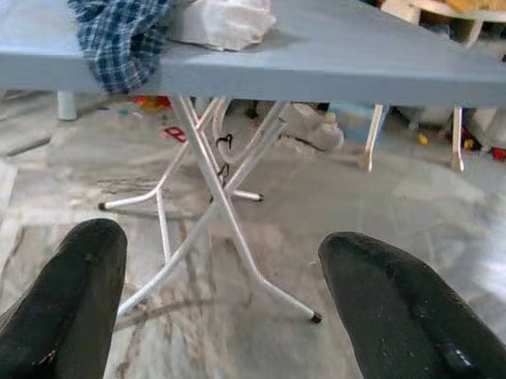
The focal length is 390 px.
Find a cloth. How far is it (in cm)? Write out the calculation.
Location: (122, 27)
Opposite edges: (79, 43), (163, 43)
Size in pixels = 163 - 79 = 84 px
Real size: about 9.4 cm
Distance = focal length * real size / size in pixels = 390 * 9.4 / 84 = 43.6 cm
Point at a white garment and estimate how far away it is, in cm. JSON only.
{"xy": [218, 22], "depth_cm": 48.0}
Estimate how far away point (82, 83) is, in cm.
43.3
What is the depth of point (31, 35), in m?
0.452
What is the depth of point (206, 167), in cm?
77.6
